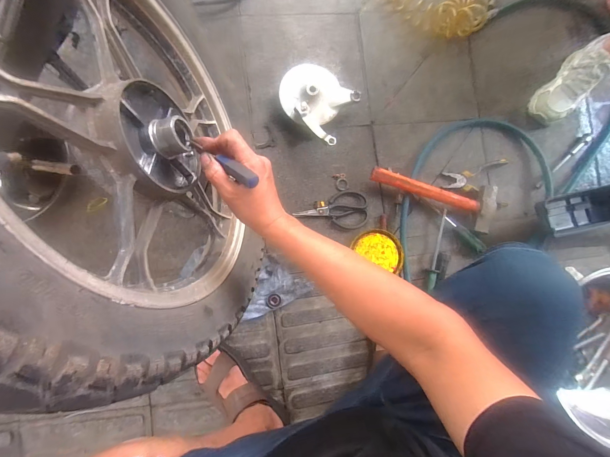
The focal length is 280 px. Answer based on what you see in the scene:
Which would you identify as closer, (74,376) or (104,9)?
(74,376)

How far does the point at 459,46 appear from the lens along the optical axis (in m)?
0.72

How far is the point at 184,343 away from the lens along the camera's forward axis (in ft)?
0.98

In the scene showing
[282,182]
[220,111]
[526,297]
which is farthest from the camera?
[282,182]

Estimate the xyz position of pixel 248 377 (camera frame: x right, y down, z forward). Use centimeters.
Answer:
(-12.5, 32.6, 60.6)

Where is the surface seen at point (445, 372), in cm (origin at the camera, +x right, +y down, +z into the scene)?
(13.4, 13.8, 26.3)

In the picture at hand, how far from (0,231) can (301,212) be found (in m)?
0.51

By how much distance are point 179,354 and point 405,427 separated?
0.928 ft

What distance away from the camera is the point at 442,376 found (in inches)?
10.39

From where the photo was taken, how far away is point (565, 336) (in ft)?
1.01

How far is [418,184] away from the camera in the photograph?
0.66m

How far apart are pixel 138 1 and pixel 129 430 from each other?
80.4 cm

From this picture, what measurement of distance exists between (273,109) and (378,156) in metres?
0.29

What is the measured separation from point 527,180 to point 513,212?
0.310 feet

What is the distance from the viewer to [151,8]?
0.39 metres

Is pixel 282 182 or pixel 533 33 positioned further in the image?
pixel 533 33

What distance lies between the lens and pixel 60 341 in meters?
0.18

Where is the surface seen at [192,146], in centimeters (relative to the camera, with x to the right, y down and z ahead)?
(-15.1, -11.1, 37.1)

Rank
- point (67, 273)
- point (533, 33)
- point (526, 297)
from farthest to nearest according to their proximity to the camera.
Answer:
point (533, 33)
point (526, 297)
point (67, 273)

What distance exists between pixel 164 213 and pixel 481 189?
78.0cm

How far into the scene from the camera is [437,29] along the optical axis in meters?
0.70

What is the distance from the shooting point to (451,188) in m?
0.71

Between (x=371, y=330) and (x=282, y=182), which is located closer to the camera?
(x=371, y=330)
